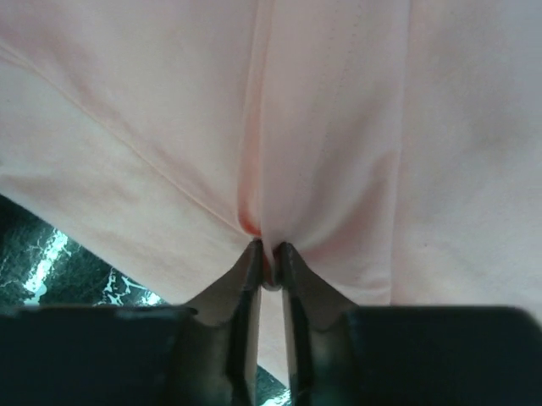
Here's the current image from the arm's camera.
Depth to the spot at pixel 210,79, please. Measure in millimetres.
119 mm.
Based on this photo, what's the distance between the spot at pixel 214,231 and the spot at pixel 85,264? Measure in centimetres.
7.7 cm.
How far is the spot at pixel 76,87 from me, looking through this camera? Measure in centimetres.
12.7 cm.
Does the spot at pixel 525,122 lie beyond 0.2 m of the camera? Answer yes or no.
No.
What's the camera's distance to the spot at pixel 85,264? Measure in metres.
0.171 m.
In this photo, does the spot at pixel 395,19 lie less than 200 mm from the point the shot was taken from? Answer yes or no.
Yes.
